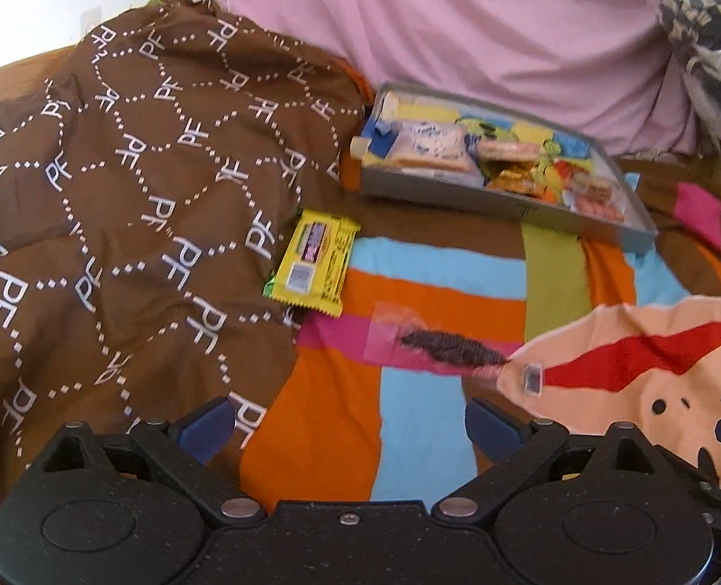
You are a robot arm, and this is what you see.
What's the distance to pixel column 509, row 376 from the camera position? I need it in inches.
10.6 inches
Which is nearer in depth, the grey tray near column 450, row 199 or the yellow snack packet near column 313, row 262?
the yellow snack packet
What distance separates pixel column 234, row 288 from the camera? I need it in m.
0.252 metres
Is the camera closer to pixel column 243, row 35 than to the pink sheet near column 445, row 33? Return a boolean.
true
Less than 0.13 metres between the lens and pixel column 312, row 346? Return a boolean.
false
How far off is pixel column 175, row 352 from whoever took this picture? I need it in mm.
206 millimetres
